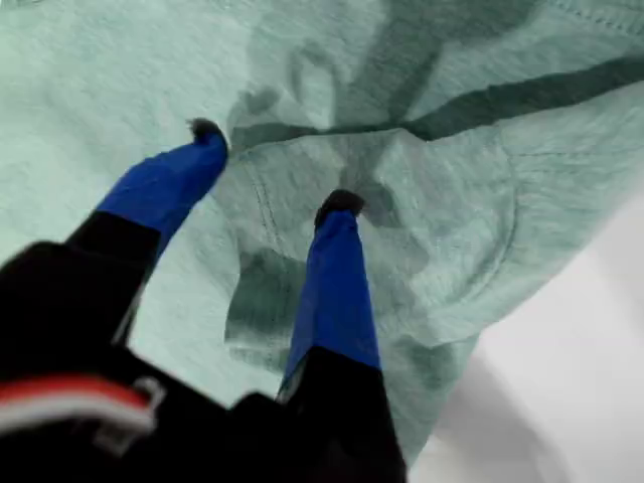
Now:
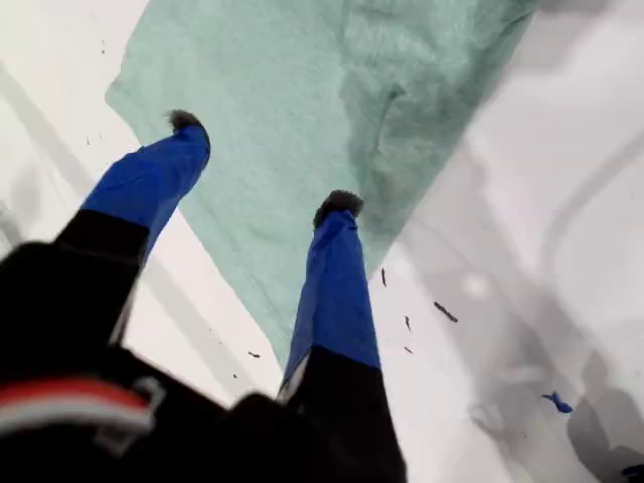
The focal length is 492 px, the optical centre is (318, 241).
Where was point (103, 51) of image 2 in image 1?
out of view
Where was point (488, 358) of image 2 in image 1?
out of view
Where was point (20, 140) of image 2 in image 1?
out of view
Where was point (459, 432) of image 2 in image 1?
out of view
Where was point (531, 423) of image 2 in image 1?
out of view
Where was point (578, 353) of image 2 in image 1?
out of view
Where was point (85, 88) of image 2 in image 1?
out of view
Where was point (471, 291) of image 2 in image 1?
out of view
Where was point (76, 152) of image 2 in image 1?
out of view
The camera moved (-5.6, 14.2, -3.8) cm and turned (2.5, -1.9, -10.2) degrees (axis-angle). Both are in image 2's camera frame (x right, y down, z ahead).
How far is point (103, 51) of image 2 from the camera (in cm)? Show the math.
Same point in image 1: out of view, so can't triangulate
Estimated depth: about 40.0 cm
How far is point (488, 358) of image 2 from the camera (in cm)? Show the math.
Same point in image 1: out of view, so can't triangulate
Estimated depth: about 29.4 cm
